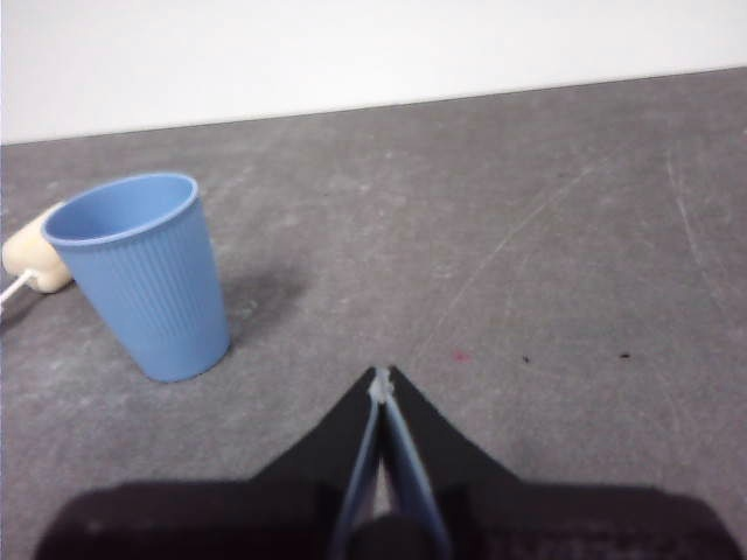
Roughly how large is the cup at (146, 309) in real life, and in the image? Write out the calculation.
Actual size ~ 12.2 cm
Edge pixels: (113, 182), (165, 382)
Apparent size = sqrt((165 - 113)**2 + (382 - 182)**2) = 207 px
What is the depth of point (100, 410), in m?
0.310
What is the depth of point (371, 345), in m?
0.326
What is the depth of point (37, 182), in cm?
67.0
